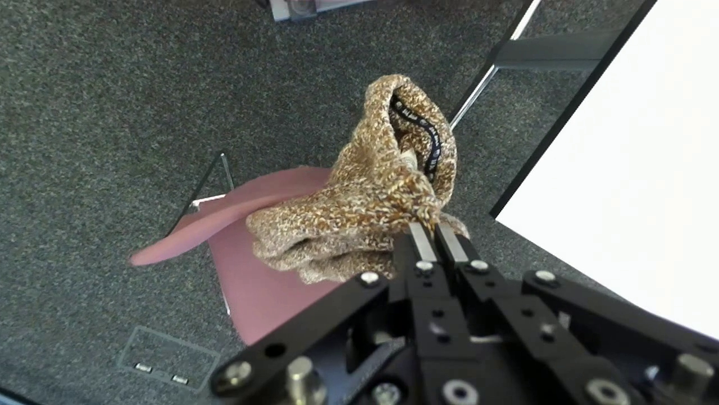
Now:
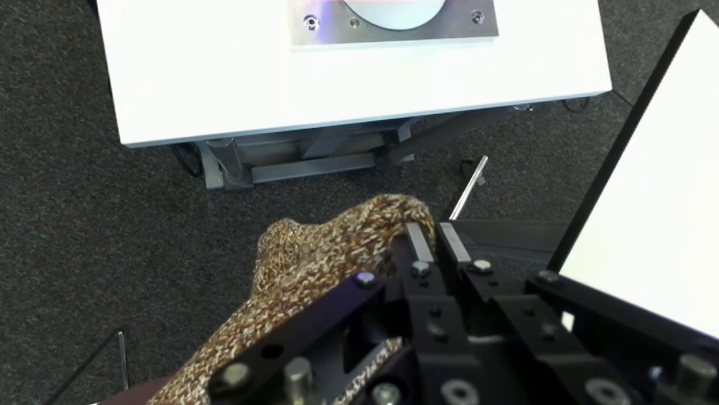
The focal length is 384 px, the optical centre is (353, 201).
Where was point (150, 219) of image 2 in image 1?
[228, 55]
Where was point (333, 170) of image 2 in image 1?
out of view
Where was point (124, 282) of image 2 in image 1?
[217, 113]
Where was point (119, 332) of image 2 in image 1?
[221, 154]
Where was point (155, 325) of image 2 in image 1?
[248, 149]
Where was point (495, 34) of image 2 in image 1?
out of view
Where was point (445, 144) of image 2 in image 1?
out of view
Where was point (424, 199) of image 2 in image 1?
[486, 20]
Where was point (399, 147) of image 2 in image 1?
out of view
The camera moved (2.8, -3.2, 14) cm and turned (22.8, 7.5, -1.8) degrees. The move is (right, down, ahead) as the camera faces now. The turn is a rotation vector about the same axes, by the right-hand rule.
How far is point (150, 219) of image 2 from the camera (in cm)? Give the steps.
Match in image 1: (228, 55)
Lens distortion: small
Corrected for the turn = (228, 55) rotated by (-22.8, -7.5, 1.8) degrees = (182, 207)
Disparity in x = 182 − 150 = 32 px
Pixels from centre = 182 − 353 = -171 px
Depth = (focal length × move right − pixels from centre × move ahead) / disparity = (384 × 2.8 − (-171) × 14) / 32 = (1075.2 − (-2394)) / 32 = 3469.2 / 32 = 108.4 cm
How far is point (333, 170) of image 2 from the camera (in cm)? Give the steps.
Match in image 1: out of view, so can't triangulate
Estimated depth ≈ 113.0 cm
